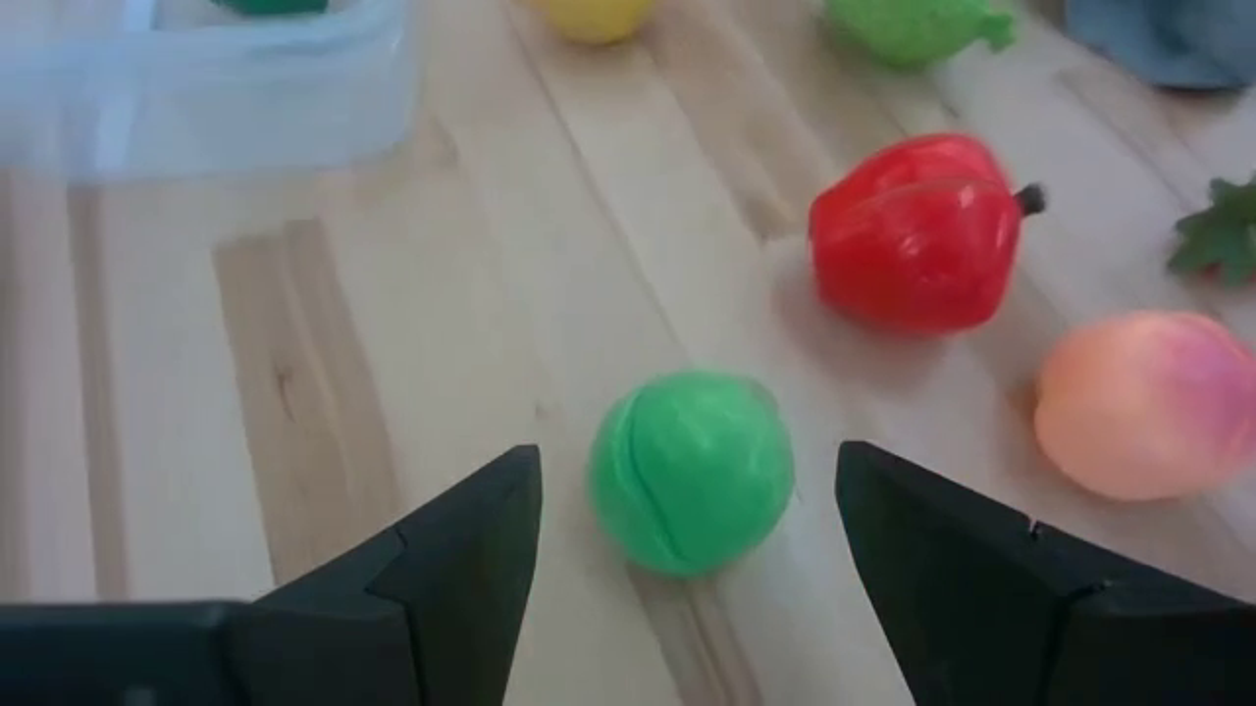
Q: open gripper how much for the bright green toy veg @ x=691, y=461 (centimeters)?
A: About 5cm
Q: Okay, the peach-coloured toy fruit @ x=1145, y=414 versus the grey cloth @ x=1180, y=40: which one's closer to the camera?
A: The peach-coloured toy fruit
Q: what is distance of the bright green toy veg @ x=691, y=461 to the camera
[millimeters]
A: About 150mm
